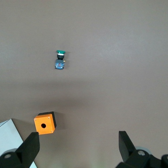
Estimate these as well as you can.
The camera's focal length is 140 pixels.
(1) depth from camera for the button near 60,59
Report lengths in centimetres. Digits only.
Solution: 59.2
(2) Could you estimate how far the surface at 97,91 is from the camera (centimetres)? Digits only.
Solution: 61.9
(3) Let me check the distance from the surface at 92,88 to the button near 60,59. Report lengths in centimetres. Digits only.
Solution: 19.3
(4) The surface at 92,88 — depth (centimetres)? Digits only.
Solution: 61.8
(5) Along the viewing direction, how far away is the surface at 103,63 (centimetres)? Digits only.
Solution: 59.6
